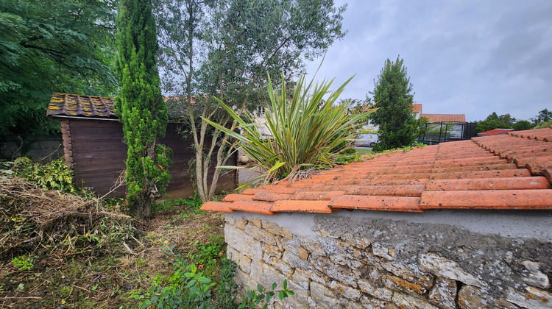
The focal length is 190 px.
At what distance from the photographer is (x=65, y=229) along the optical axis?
251 cm

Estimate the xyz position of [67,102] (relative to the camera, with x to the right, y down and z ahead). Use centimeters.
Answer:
(-428, -106, 395)

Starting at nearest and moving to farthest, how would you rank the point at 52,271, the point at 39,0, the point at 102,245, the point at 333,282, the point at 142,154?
the point at 333,282 → the point at 52,271 → the point at 102,245 → the point at 142,154 → the point at 39,0

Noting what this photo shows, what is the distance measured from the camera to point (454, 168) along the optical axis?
122cm

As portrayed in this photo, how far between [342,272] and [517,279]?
74 cm

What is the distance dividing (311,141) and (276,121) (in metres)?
0.45

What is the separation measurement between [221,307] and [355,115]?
235 cm

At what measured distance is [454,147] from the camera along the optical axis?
2.44 m

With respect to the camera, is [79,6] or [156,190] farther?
[79,6]

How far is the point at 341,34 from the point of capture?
4121mm

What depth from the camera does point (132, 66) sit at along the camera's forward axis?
325cm

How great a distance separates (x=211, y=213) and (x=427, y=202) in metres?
3.67

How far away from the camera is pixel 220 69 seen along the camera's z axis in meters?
3.82

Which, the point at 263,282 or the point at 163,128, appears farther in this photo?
the point at 163,128

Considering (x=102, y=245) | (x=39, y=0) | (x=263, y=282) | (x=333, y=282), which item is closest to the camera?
(x=333, y=282)

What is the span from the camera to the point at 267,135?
2252 mm

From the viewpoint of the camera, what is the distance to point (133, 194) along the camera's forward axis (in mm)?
3322

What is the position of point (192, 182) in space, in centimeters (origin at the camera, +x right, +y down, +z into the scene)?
(-221, 75, 511)

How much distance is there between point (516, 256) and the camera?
0.74m

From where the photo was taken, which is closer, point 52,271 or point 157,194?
point 52,271

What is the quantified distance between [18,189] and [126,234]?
1641 mm

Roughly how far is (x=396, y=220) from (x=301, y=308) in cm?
98

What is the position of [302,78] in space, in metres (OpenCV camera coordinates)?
(0.30, -0.85, 2.15)
